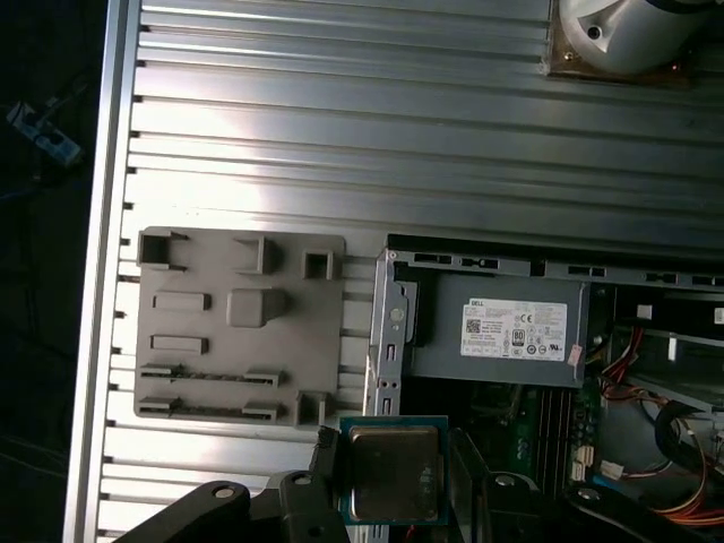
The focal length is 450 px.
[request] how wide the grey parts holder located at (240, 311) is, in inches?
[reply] 8.5
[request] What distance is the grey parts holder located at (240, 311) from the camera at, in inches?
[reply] 13.5
